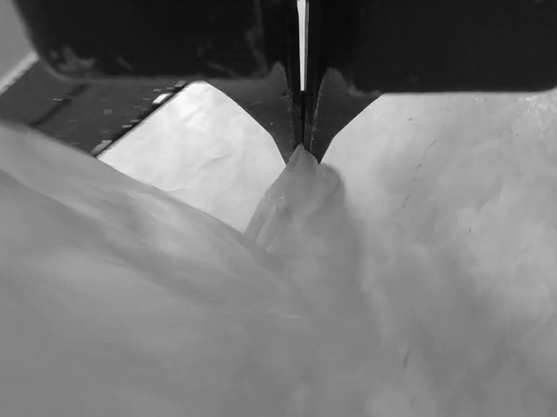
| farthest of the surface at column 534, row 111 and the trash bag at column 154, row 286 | The trash bag at column 154, row 286. |
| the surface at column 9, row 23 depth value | 36 cm. |
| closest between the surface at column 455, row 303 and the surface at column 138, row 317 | The surface at column 455, row 303. |
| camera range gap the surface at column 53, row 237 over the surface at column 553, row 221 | 10 cm. |
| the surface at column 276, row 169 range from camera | 24 cm. |
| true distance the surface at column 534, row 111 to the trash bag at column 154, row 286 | 25 cm. |
